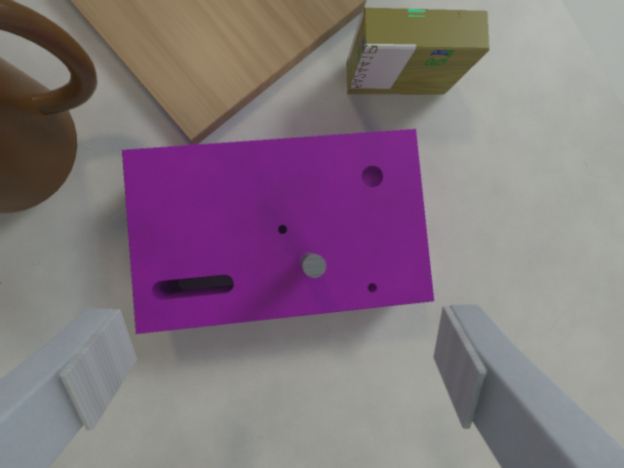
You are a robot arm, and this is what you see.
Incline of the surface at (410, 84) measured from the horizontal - 90°
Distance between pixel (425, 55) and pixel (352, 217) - 82 mm
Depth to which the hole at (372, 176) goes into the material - 5 mm
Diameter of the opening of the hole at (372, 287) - 4 mm
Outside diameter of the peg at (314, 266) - 8 mm
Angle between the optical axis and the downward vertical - 5°
